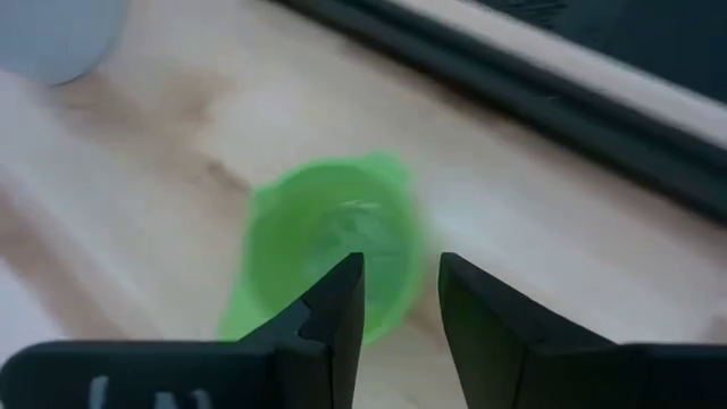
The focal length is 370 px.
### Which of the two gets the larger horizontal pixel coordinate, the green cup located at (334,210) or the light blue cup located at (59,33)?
The green cup

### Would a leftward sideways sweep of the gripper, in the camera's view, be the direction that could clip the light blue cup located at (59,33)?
Yes

